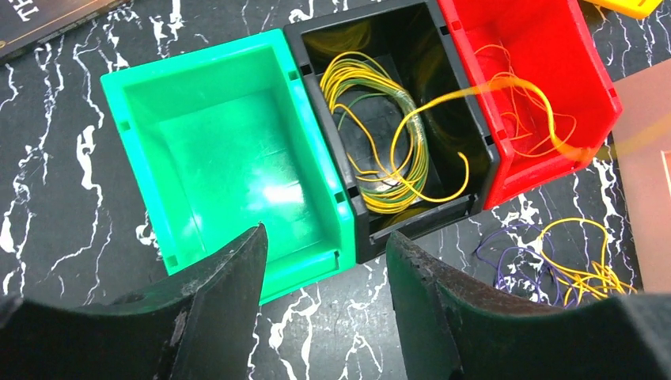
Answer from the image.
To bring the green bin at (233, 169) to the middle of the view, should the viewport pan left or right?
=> left
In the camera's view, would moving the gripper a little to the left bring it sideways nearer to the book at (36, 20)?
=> yes
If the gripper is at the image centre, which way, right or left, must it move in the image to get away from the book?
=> right
